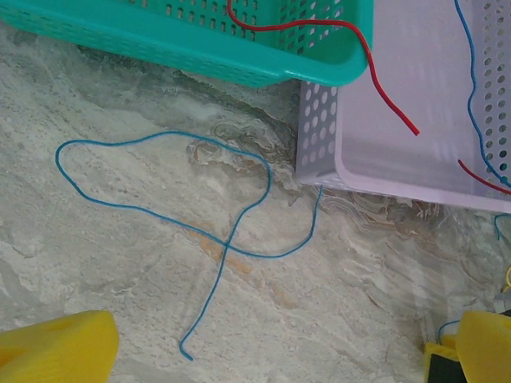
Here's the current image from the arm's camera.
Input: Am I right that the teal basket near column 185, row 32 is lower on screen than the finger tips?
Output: No.
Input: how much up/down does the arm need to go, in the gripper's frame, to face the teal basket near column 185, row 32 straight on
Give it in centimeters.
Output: 7.6 centimetres up.
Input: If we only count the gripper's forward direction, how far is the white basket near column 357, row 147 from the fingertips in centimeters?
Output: Around 25.8 centimetres.
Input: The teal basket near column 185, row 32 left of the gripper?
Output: Yes.
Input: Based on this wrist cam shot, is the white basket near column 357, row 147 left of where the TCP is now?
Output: No.
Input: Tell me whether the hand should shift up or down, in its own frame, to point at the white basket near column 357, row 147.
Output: Down.
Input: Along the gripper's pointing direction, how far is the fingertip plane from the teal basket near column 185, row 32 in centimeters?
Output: Around 12.3 centimetres.
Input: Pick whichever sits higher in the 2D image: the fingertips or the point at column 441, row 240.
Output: The point at column 441, row 240.
